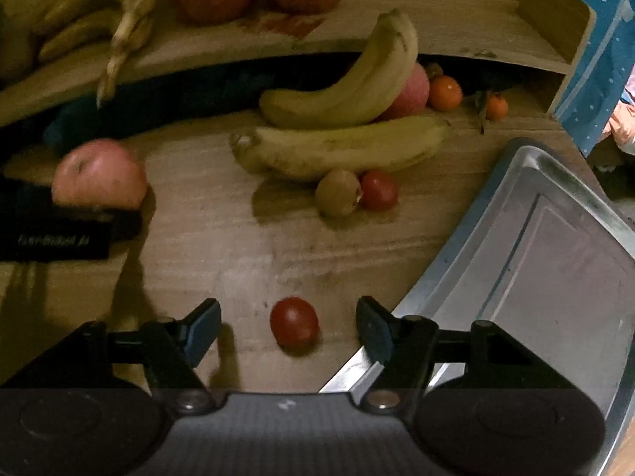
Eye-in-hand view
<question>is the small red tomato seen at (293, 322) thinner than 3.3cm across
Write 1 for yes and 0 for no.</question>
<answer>1</answer>
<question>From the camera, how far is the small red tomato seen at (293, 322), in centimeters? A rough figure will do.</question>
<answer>Depth: 15cm.</answer>
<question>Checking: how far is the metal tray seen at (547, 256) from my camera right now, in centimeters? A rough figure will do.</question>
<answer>17cm from the camera.</answer>
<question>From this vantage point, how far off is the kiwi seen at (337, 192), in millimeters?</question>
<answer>It's about 186mm away.</answer>
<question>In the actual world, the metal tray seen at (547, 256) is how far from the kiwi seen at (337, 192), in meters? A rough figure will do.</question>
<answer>approx 0.16m</answer>
